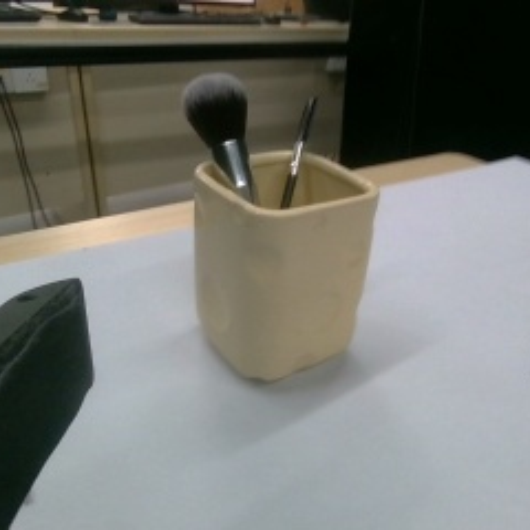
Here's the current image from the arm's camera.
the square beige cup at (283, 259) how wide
3.7 in.
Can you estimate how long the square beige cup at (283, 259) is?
5.2 in.
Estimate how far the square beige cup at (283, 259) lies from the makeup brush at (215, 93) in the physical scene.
3.7 in.
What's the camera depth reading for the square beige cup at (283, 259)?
8.9 in.
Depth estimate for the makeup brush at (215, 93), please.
9.7 in.
